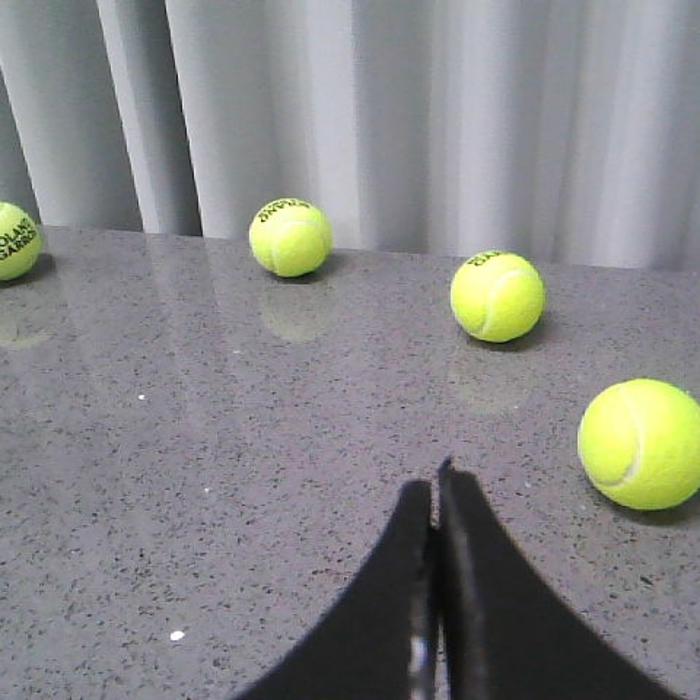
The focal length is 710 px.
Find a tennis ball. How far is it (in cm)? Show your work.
Position in the image: (646, 444)
Opposite edges: (646, 379), (646, 509)
Apparent size = 509 - 379 = 130 px
Physical size: about 6.4 cm
Distance = focal length * physical size / apparent size = 710 * 6.4 / 130 = 35.0 cm
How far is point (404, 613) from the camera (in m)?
0.076
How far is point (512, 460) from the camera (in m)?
0.408
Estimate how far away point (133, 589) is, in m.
0.328
